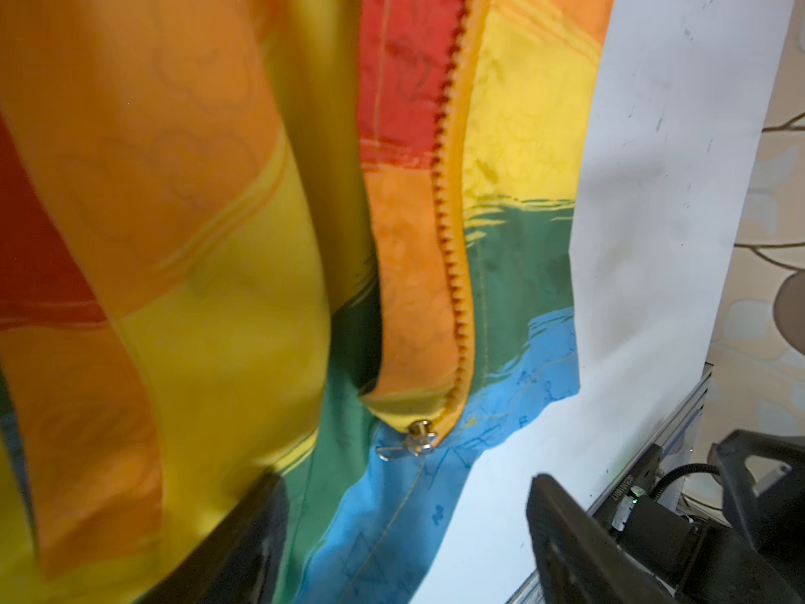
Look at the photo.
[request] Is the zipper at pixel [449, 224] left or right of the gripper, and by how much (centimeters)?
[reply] 1.2 to the right
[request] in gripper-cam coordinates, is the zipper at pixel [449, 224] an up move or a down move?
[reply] up
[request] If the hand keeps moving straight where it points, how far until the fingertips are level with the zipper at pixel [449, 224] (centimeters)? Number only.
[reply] 3.3
